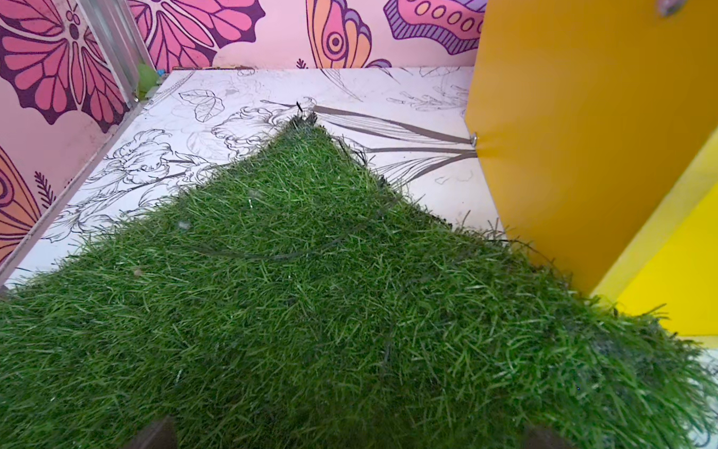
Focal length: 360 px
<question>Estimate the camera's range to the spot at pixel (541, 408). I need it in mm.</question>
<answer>127 millimeters</answer>
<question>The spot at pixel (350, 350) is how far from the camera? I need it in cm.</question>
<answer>15.7 centimeters</answer>
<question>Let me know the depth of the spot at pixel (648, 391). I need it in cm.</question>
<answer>12.5 centimeters</answer>
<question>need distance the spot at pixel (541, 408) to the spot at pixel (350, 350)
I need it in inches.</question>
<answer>3.0 inches</answer>
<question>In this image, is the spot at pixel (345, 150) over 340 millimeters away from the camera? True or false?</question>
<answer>false</answer>
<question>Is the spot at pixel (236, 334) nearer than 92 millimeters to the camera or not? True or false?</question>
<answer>false</answer>
